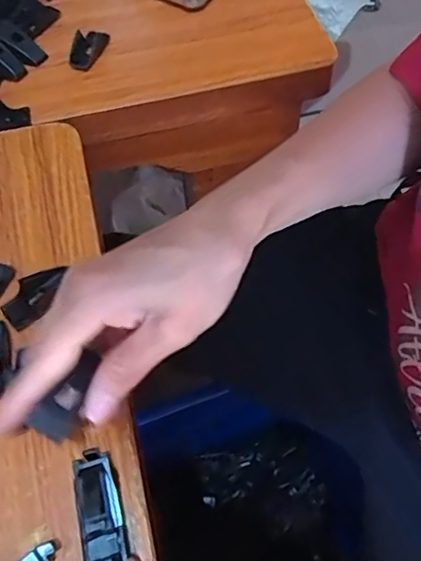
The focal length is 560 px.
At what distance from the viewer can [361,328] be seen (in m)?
0.43

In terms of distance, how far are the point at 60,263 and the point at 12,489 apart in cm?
12.0

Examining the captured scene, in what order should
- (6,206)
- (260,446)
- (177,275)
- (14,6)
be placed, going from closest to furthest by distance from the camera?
(177,275) → (6,206) → (14,6) → (260,446)

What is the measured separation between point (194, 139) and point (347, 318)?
0.19 metres

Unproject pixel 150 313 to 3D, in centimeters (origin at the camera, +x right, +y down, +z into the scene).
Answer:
(-2.5, 1.3, 24.9)

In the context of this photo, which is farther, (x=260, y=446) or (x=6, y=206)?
(x=260, y=446)

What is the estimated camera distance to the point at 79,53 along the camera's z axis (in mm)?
414

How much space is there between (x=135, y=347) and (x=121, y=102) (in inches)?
8.51

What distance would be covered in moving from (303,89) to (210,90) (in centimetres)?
7.7

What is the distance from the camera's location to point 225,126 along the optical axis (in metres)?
0.45

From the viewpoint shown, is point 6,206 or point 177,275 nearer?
point 177,275

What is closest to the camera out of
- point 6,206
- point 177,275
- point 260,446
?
point 177,275

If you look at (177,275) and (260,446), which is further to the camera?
(260,446)

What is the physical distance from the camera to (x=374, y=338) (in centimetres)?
43.0

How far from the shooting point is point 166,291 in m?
0.24

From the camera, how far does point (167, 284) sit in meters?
0.24

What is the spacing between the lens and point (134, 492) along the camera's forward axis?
0.27 m

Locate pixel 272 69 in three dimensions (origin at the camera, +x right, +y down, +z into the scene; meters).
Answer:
(0.047, -0.161, 0.409)

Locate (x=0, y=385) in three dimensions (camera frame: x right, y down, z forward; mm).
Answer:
(-105, 52, 298)

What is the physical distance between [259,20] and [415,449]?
1.147 feet

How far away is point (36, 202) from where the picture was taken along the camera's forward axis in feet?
1.16

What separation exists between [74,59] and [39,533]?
1.032ft

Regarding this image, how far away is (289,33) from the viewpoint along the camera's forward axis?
43.0 centimetres
